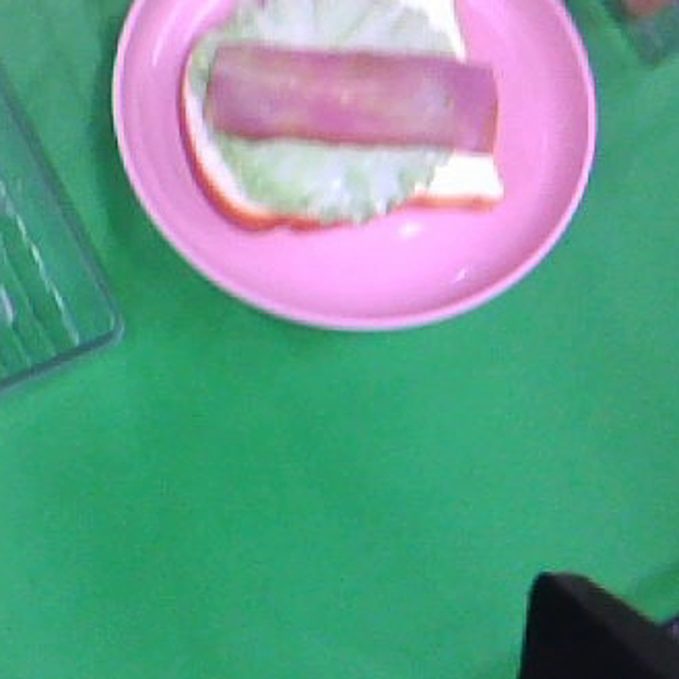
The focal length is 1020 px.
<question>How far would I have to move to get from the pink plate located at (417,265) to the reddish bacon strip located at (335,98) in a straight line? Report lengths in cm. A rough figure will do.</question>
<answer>8 centimetres.</answer>
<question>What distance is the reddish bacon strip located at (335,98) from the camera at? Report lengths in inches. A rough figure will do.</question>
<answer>17 inches.</answer>
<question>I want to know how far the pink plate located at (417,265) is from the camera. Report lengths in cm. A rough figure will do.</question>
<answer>46 centimetres.</answer>
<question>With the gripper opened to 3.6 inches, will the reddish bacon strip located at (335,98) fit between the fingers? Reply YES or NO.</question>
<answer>YES.</answer>
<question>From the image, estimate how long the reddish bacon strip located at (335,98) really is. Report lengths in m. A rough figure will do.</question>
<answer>0.13 metres.</answer>
